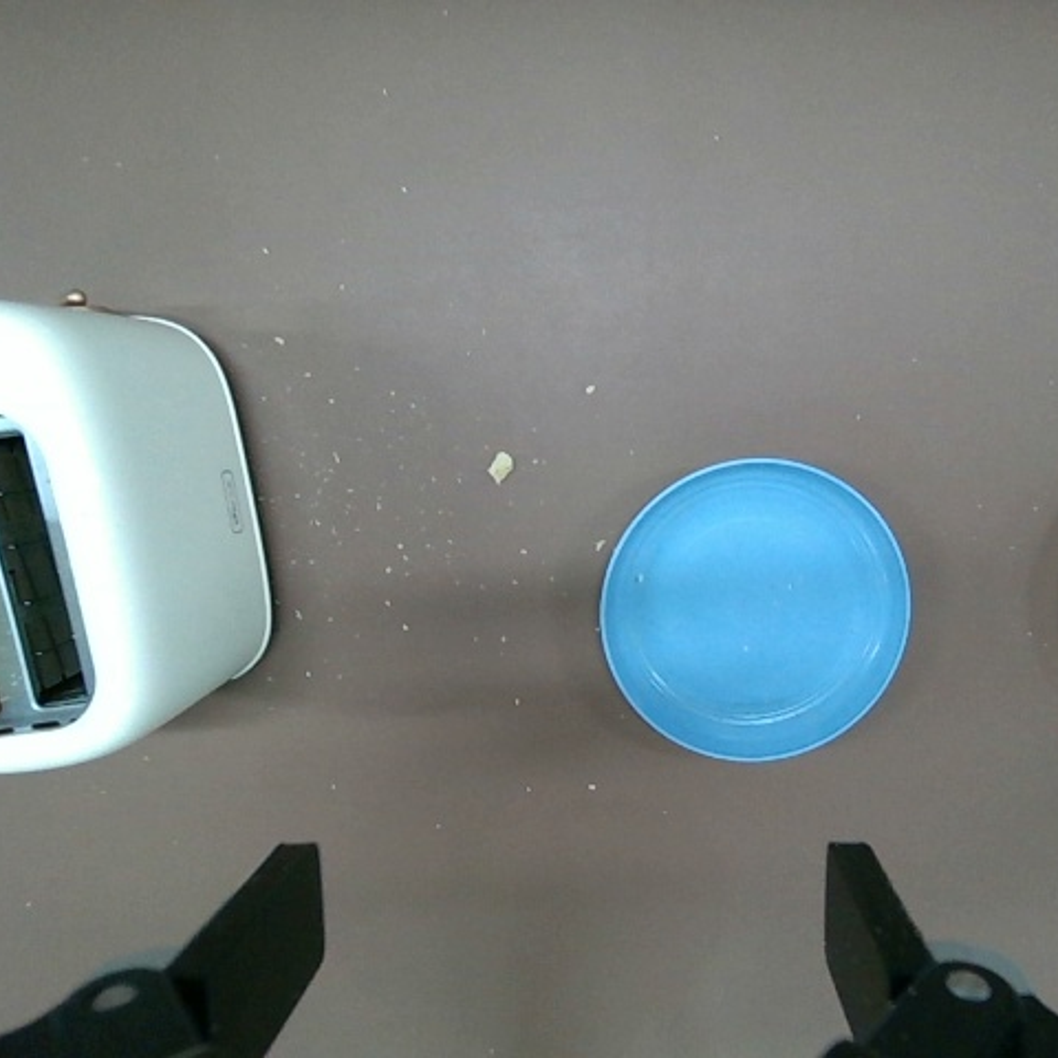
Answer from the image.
Which side of the image centre is crowded by the toaster, left or right? left
In photo terms, if a rope tied to the blue plate at <759, 600> is pulled rightwards, does the blue plate at <759, 600> move away from the centre or toward the centre? away from the centre
To slide the toaster toward the centre of the photo, which side of it should I push, left or right? left
